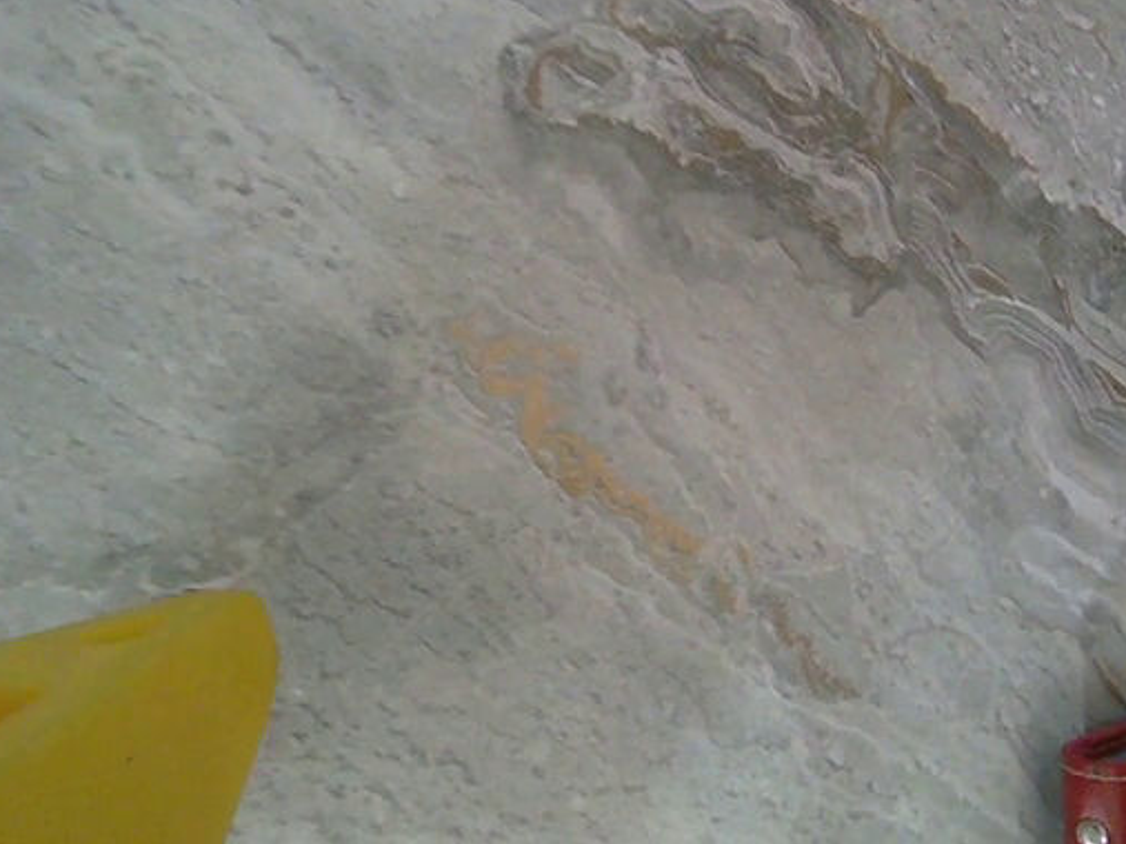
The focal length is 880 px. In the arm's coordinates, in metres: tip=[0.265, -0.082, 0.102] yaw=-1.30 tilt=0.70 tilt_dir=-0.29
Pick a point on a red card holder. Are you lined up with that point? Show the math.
Red card holder: at (1120, 802)
Going straight down, the gripper lands at: (521, 542)
Offset right in the image ≈ 0.140 m
Offset up in the image ≈ -0.066 m
Image right, in the arm's axes = (cos(yaw), sin(yaw)) = (cos(-1.30), sin(-1.30)) = (0.267, -0.964)
Image up, in the arm's axes = (-sin(yaw), cos(yaw)) = (0.964, 0.267)
Move = offset right · image right + offset up · image up = 0.140 · (0.267, -0.964) + (-0.066) · (0.964, 0.267) = (-0.026, -0.153) m
Goal = tip + move = (0.265, -0.082) + (-0.026, -0.153) = (0.239, -0.235) m
Length of the move = √((-0.026)² + (-0.153)²) = 0.155 m
Lined up (within 0.02 m)? 0.155 ≥ 0.02, so no
